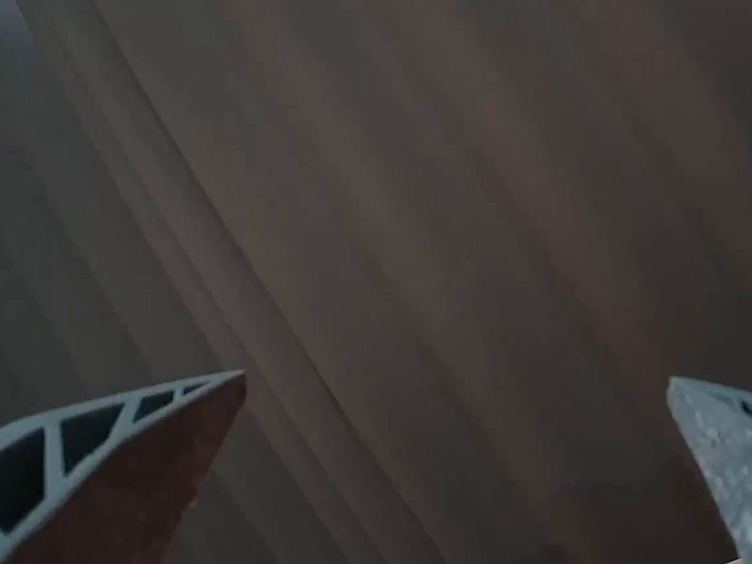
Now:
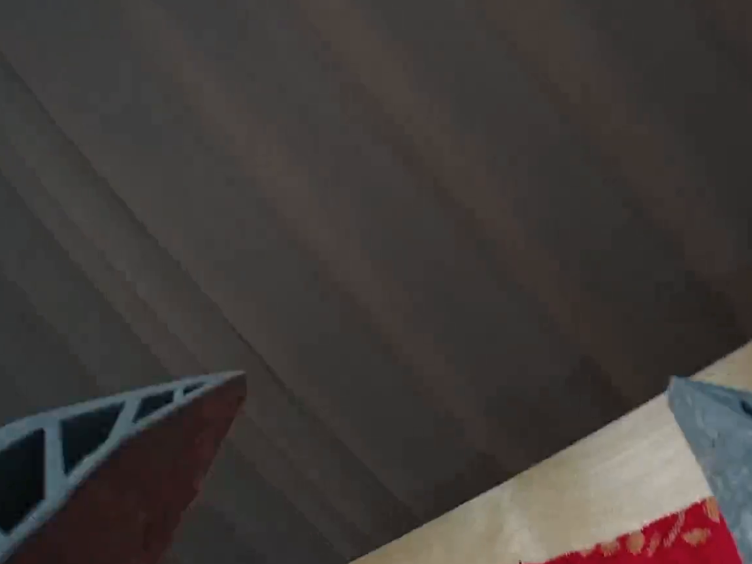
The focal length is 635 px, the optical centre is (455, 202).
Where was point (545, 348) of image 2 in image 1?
[638, 443]
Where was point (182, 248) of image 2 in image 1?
[281, 286]
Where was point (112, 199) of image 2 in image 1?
[220, 228]
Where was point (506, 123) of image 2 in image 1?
[628, 204]
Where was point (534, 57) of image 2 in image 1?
[665, 141]
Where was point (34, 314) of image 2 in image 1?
[125, 328]
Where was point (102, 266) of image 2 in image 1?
[199, 292]
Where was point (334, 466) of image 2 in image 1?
[397, 530]
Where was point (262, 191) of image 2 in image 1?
[368, 240]
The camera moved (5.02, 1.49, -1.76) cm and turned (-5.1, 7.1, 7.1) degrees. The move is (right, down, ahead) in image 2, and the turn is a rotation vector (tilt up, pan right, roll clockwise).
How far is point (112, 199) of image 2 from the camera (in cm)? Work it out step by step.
Match in image 1: (220, 228)
Lens distortion: too large to triangulate
Depth ~ 105.4 cm
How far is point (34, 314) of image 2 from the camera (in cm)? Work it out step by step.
Match in image 1: (125, 328)
Lens distortion: too large to triangulate
Depth ~ 115.8 cm
